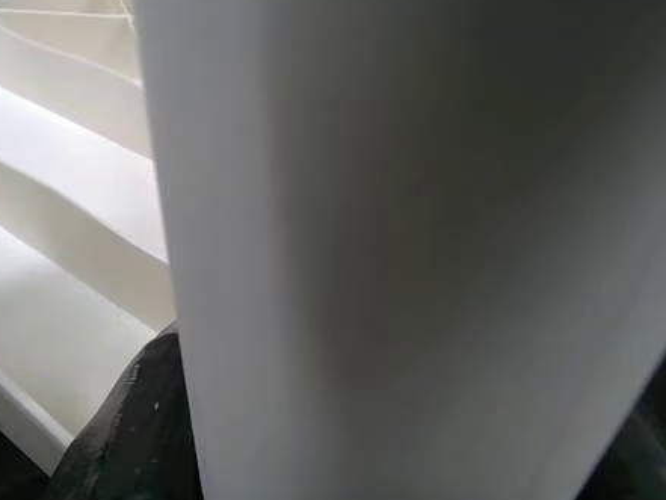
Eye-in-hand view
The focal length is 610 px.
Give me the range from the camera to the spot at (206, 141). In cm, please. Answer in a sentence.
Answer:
In camera coordinates, the spot at (206, 141) has a depth of 5.5 cm.
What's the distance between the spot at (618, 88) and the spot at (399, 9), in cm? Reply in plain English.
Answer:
Straight-line distance, the spot at (618, 88) to the spot at (399, 9): 1.7 cm.
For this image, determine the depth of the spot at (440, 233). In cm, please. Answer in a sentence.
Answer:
The camera sees the spot at (440, 233) at a depth of 5.1 cm.
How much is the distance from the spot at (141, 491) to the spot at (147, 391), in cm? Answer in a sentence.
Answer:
The distance separating the spot at (141, 491) and the spot at (147, 391) is roughly 1.2 cm.
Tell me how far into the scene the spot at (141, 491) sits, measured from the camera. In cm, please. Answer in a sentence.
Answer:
In camera coordinates, the spot at (141, 491) has a depth of 5.5 cm.
